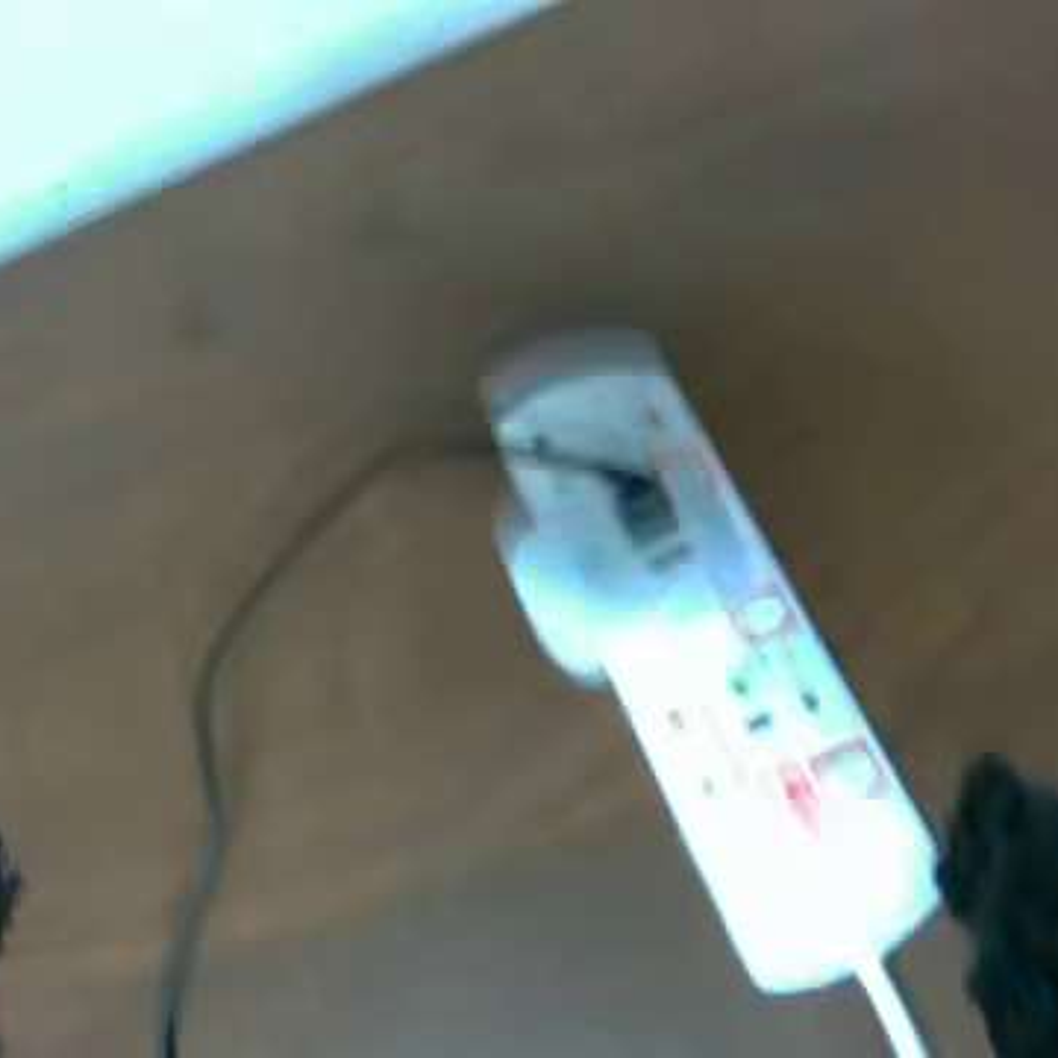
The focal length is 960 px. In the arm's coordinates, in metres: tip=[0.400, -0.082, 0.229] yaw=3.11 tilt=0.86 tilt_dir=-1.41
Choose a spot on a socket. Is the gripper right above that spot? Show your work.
Socket: at (695, 662)
Spot straight below the gripper: (599, 916)
Error right in the image ≈ 0.037 m
Error up in the image ≈ 0.074 m
Image right, in the arm's axes = (cos(yaw), sin(yaw)) = (cos(3.11), sin(3.11)) = (-1.000, 0.032)
Image up, in the arm's axes = (-sin(yaw), cos(yaw)) = (-0.032, -1.000)
Move = error right × image right + error up × image up = 0.037 × (-1.000, 0.032) + 0.074 × (-0.032, -1.000) = (-0.039, -0.073) m
New position = tip + move = (0.400, -0.082) + (-0.039, -0.073) = (0.361, -0.155) m
Distance to move = √((-0.039)² + (-0.073)²) = 0.083 m
Lined up (within 0.02 m)? 0.083 ≥ 0.02, so no
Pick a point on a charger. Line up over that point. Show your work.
Charger: at (642, 512)
Spot straight below the gripper: (599, 916)
Error right in the image ≈ 0.024 m
Error up in the image ≈ 0.112 m
Image right, in the arm's axes = (cos(yaw), sin(yaw)) = (cos(3.11), sin(3.11)) = (-1.000, 0.032)
Image up, in the arm's axes = (-sin(yaw), cos(yaw)) = (-0.032, -1.000)
Move = error right × image right + error up × image up = 0.024 × (-1.000, 0.032) + 0.112 × (-0.032, -1.000) = (-0.028, -0.111) m
New position = tip + move = (0.400, -0.082) + (-0.028, -0.111) = (0.372, -0.193) m
Distance to move = √((-0.028)² + (-0.111)²) = 0.114 m
Lined up to begin with (within 0.02 m)? 0.114 ≥ 0.02, so no
